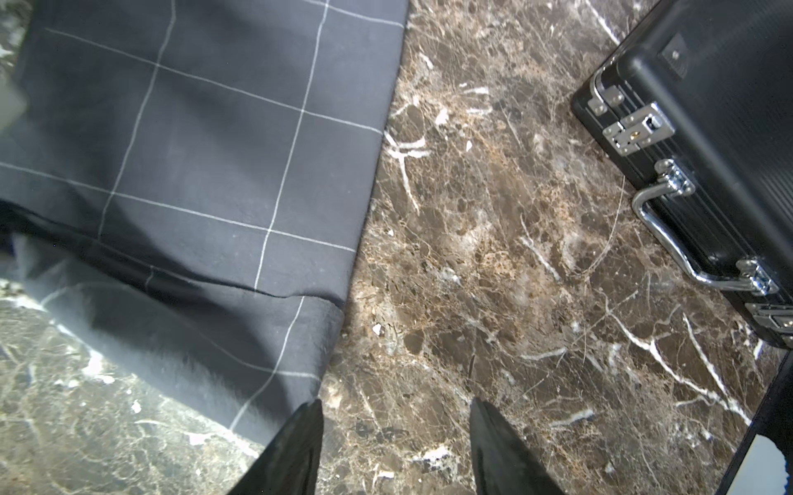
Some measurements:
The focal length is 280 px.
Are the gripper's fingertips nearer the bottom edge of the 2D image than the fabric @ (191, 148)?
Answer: yes
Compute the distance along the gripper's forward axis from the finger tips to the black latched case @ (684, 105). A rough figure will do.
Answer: 158 millimeters
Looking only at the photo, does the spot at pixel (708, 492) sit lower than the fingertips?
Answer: yes
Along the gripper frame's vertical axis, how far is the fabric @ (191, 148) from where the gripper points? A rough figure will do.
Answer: up 63 millimeters
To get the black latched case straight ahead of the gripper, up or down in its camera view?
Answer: up
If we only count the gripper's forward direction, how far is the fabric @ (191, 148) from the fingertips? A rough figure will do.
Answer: 138 millimeters
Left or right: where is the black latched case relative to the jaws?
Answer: right
